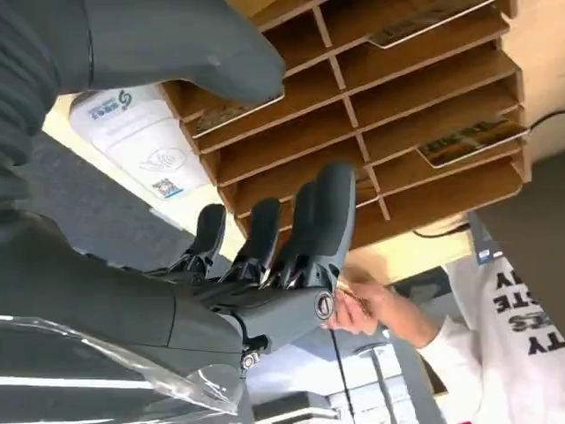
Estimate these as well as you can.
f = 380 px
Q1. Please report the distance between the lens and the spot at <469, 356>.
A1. 0.786 m

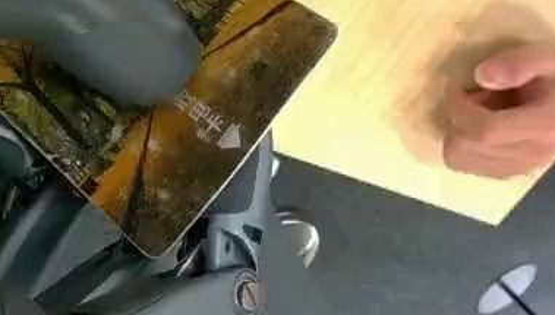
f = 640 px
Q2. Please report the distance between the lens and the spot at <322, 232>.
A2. 1.876 m

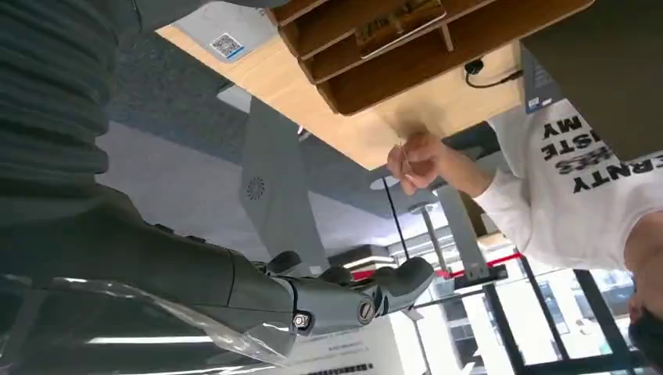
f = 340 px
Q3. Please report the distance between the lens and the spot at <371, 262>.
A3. 5.217 m

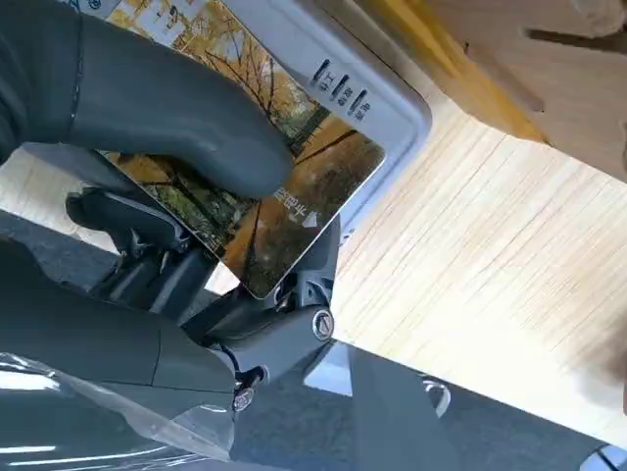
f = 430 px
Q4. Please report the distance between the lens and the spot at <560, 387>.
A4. 0.298 m

